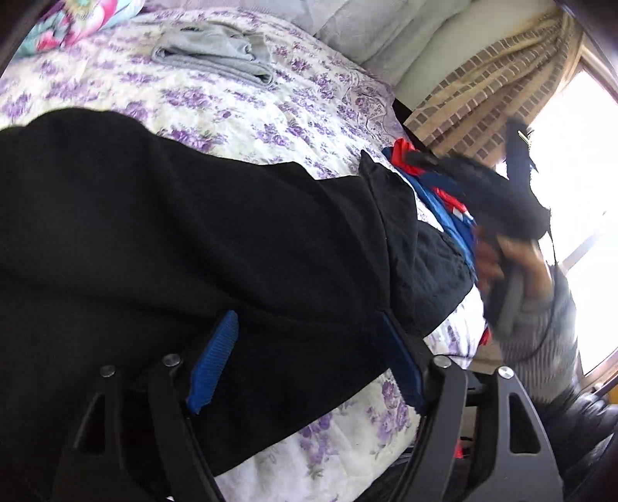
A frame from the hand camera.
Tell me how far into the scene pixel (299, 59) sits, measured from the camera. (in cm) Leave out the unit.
51.1
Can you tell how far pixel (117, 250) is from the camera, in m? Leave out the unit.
0.078
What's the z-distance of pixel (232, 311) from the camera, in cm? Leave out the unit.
10.2
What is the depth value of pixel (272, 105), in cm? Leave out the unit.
31.8
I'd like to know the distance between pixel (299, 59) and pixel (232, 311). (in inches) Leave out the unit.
28.0
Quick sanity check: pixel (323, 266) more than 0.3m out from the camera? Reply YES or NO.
NO
